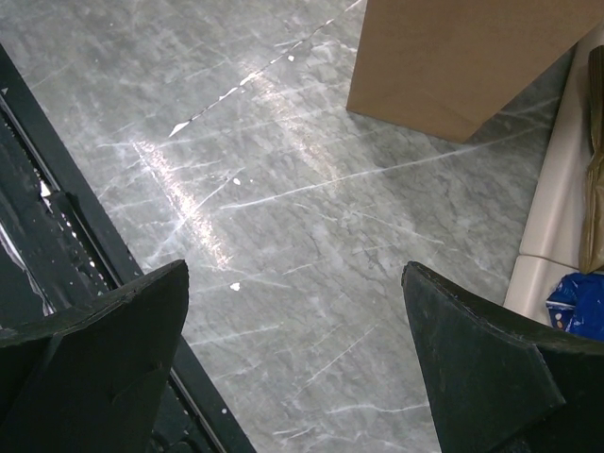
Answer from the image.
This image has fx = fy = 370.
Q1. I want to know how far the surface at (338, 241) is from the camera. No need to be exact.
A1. 37 centimeters

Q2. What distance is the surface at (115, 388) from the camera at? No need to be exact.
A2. 9 centimeters

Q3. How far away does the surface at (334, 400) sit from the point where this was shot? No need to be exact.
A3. 35 centimeters

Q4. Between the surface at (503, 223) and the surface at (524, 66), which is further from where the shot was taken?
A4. The surface at (503, 223)

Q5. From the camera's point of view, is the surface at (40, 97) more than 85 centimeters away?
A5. No

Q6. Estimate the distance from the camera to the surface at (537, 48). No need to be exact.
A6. 21 centimeters

